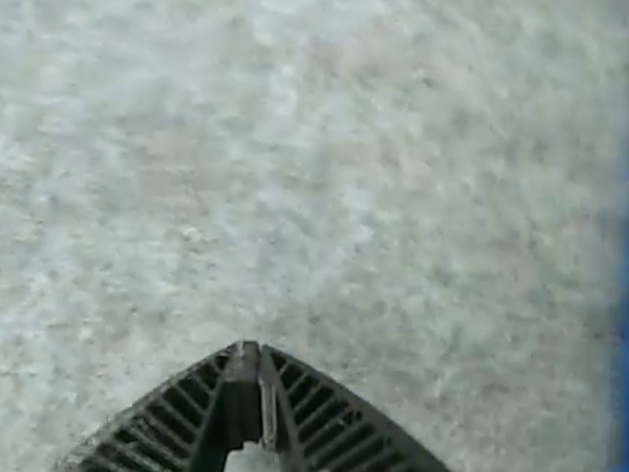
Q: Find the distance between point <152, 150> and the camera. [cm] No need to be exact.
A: approximately 14 cm
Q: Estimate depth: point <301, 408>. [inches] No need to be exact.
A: approximately 4 in
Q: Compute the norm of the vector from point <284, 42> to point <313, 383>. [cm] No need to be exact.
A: approximately 7 cm
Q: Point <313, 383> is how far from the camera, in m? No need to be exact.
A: approximately 0.11 m
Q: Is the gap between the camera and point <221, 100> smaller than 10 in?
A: yes
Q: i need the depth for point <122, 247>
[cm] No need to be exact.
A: approximately 13 cm
